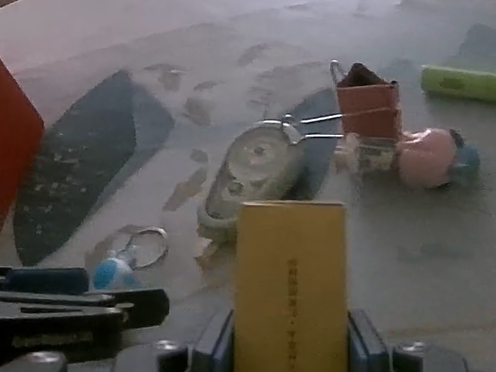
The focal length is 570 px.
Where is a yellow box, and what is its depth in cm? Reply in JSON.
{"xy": [291, 328], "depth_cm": 12.6}
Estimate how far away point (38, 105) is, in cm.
46.0
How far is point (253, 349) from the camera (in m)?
0.12
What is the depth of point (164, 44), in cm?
46.1
